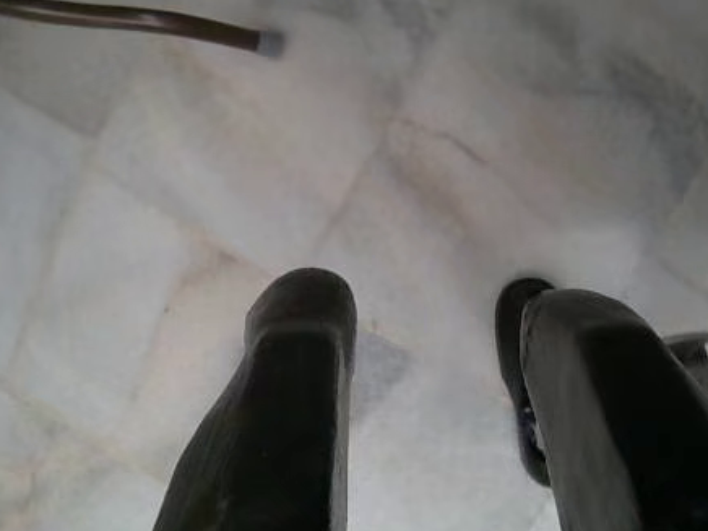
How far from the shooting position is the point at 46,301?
27.72 inches

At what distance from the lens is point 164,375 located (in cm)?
68.2

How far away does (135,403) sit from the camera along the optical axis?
68.8 cm

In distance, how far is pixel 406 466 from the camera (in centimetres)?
64.2

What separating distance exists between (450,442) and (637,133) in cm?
34.0

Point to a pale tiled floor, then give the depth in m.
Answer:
[98, 257], 0.693 m

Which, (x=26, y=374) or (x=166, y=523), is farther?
(x=26, y=374)

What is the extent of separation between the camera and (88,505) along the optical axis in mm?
699

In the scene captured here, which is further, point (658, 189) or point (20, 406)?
point (20, 406)

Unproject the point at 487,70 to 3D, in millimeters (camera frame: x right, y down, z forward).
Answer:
(128, -187, 622)

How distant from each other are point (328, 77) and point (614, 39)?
27.4cm

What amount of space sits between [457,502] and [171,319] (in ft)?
1.094

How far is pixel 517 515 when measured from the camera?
0.626 meters

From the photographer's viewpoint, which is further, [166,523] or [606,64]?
[606,64]

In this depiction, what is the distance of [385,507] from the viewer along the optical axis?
646mm

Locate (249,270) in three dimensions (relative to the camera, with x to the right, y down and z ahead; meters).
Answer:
(-0.104, 0.004, 0.664)

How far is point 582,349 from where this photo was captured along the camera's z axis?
7.5 cm

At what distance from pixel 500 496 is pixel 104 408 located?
406 millimetres
